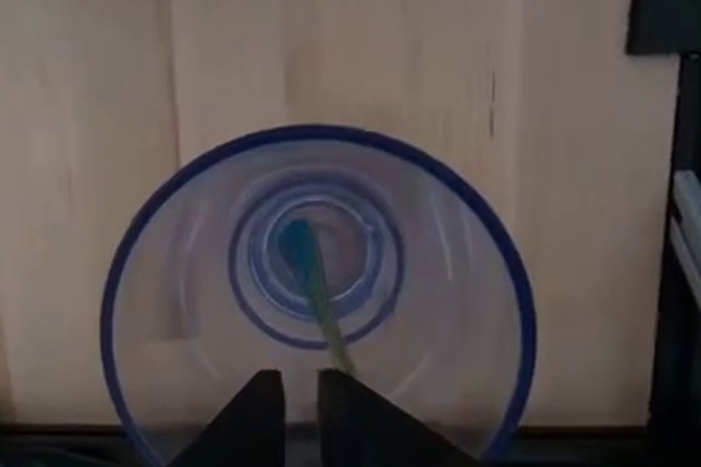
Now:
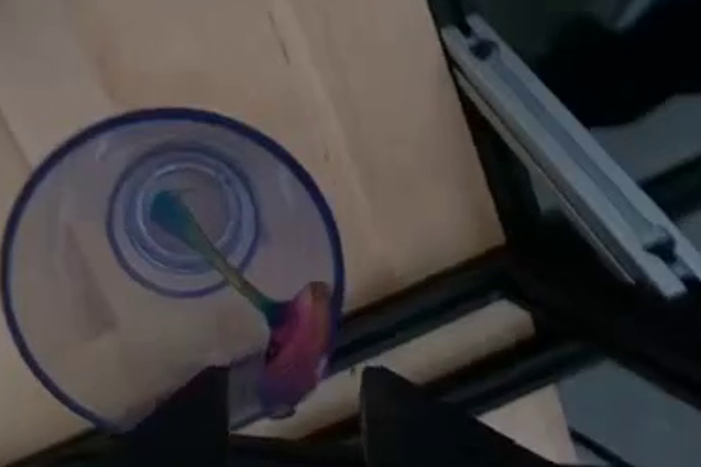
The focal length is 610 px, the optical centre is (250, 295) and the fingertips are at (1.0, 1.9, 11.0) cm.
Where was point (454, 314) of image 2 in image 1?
out of view
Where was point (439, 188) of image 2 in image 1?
[595, 343]
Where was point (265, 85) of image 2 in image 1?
[456, 150]
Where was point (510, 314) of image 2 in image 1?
out of view
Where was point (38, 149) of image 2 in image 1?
[198, 133]
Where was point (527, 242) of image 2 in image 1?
[672, 437]
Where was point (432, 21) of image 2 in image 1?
[669, 157]
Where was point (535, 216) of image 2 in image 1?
[693, 412]
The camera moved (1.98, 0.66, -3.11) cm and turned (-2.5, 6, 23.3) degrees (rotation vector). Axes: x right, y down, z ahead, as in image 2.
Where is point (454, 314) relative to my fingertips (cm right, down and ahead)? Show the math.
Match in image 1: out of view, so can't triangulate
Estimated depth ≈ 29.7 cm
Right of the camera = (x − centre x) × depth / focal length = (454 − 250) × 29.7 / 610 = 9.9 cm
Down from the camera = (y − centre y) × depth / focal length = (314 − 295) × 29.7 / 610 = 0.9 cm
From the fingertips = (right, down, depth) − fingertips = (9.9, 0.9, 29.7) − (1.0, 1.9, 11.0) = (8.9, -1.0, 18.7) cm
Would closing now pinch that exact spot? no
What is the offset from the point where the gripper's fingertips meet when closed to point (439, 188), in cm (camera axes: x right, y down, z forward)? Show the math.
Match in image 1: (595, 343)
Lens distortion: small
Without the rotation = (595, 343) rotated by (2.5, -6, -23.3) degrees = (504, 194)
Shift in x = 504 − 439 = 65 px
Pixels from centre = 504 − 250 = 254 px
Depth = (focal length × move right − pixels from centre × move ahead) / shift = (610 × 1.98 − 254 × (-3.11)) / 65 = (1207.8 − (-789.94)) / 65 = 1997.74 / 65 = 30.7 cm
Right of the camera = (x − centre x) × depth / focal length = (439 − 250) × 30.7 / 610 = 9.5 cm
Down from the camera = (y − centre y) × depth / focal length = (188 − 295) × 30.7 / 610 = -5.4 cm
From the fingertips = (right, down, depth) − fingertips = (9.5, -5.4, 30.7) − (1.0, 1.9, 11.0) = (8.5, -7.3, 19.7) cm
Would closing now pinch that exact spot? no
